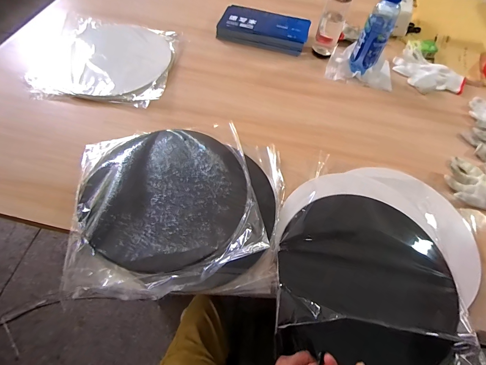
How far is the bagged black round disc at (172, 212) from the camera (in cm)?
50.3
